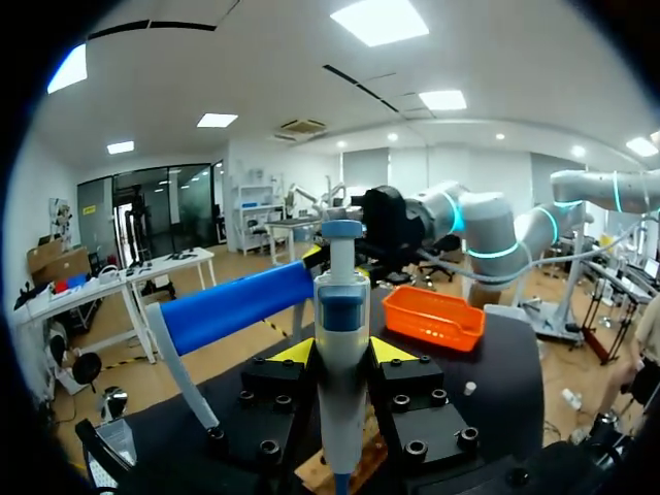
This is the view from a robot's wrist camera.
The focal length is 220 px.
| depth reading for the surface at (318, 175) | 5.91m |
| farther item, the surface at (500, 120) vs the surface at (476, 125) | the surface at (476, 125) |
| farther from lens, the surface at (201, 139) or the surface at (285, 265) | the surface at (201, 139) |
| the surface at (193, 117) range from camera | 2.27m |
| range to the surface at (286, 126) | 3.54m |
